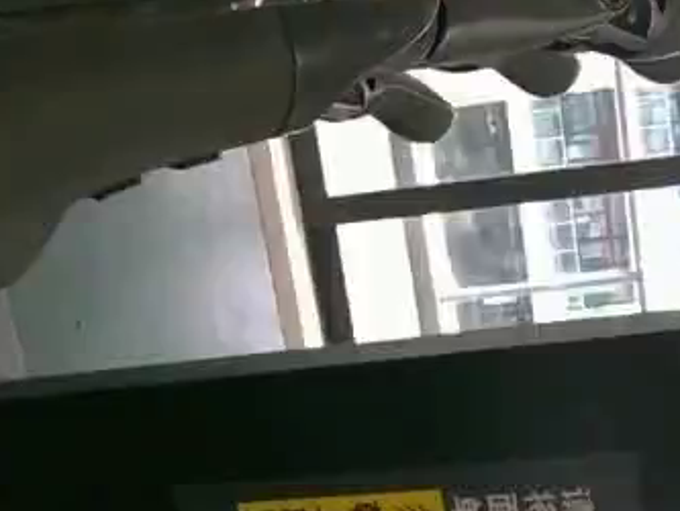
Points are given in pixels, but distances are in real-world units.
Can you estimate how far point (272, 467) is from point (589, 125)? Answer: 2138 mm
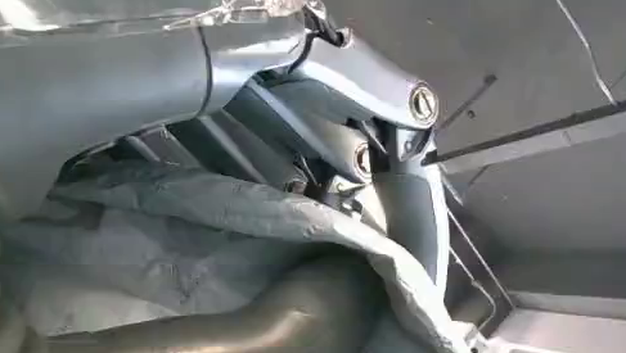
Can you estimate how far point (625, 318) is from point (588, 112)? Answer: 1290 mm
